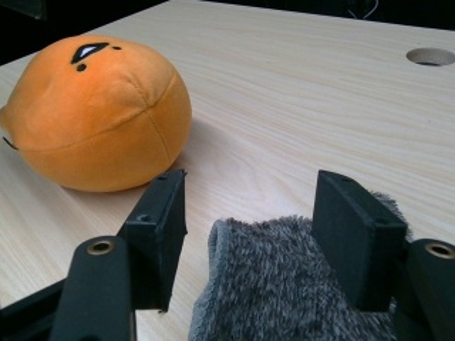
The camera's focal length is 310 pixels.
Could you tell me the width of the orange plush at [95, 111] in cm? -> 11.6
Give me the depth of the orange plush at [95, 111]. [cm] -> 18.3
Depth reading at the grey cloth at [272, 299] in cm? -> 13.9
